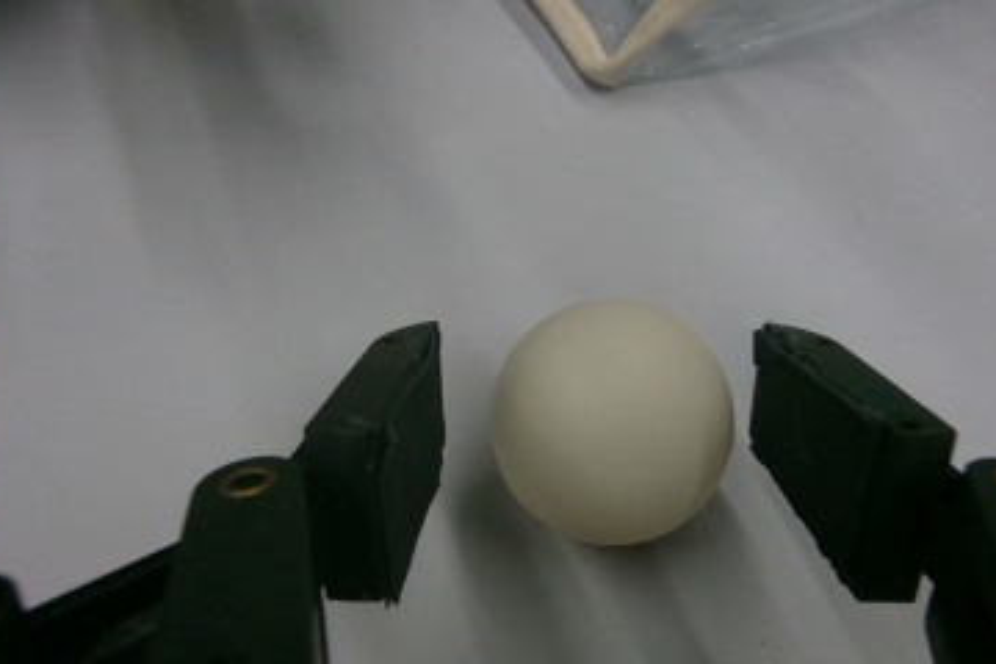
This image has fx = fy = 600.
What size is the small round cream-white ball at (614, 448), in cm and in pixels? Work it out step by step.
Physical size ≈ 3.8 cm
Edges: (614, 300), (614, 543)
Size in pixels = 543 - 300 = 243 px
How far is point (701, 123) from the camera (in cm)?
16.7
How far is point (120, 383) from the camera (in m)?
0.125
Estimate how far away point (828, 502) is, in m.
0.076
